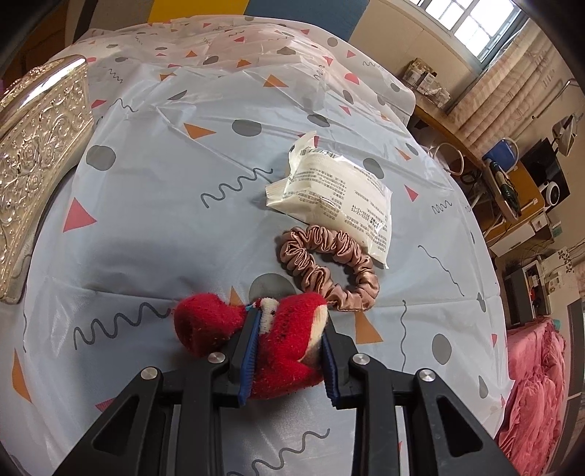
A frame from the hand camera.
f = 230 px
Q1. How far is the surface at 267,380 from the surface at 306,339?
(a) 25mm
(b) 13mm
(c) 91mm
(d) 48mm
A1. a

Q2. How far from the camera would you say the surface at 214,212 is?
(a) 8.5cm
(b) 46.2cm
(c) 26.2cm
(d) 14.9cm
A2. d

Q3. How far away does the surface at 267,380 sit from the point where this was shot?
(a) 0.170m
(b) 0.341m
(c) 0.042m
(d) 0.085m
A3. d

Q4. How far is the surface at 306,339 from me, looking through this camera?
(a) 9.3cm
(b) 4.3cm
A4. a

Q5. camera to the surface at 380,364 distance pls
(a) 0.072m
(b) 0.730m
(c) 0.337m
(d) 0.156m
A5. a

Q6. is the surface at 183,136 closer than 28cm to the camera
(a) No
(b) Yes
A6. b

